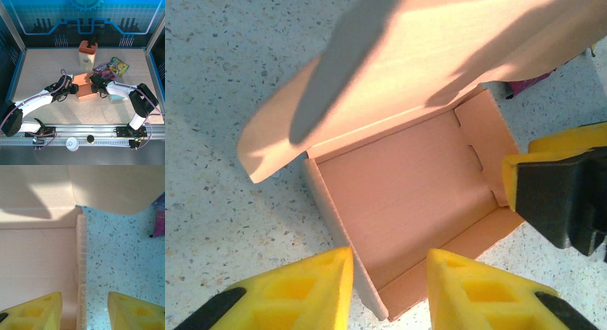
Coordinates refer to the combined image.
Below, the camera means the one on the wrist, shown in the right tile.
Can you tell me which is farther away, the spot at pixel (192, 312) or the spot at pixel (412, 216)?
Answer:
the spot at pixel (412, 216)
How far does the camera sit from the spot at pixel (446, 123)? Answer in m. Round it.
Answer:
approximately 0.24 metres
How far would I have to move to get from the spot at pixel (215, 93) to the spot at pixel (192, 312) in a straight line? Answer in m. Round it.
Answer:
approximately 0.13 metres
